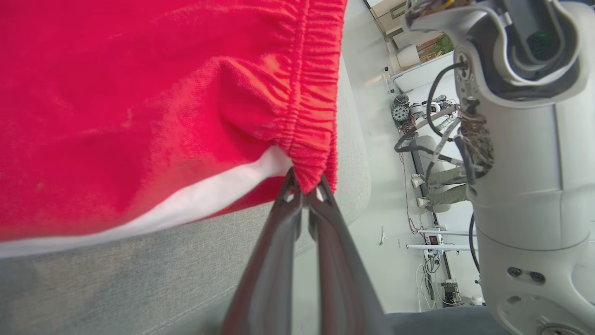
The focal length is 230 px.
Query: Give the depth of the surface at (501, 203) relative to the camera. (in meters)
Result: 0.144 meters.
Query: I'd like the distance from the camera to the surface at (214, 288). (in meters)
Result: 0.206 meters.
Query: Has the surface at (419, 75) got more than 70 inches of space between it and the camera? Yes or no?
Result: Yes.
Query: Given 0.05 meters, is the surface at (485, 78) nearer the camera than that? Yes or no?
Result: No.
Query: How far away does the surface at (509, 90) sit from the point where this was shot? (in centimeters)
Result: 11.9 centimeters.
